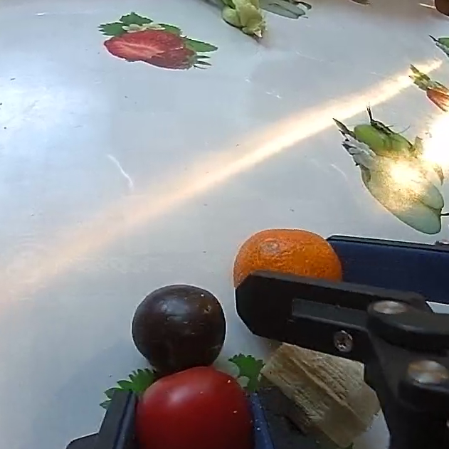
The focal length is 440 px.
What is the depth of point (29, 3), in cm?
27.6
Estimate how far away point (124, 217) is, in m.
0.169
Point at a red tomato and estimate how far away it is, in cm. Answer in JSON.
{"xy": [192, 418], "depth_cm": 10.4}
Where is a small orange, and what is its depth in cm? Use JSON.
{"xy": [307, 254], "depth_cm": 13.4}
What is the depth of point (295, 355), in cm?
12.4
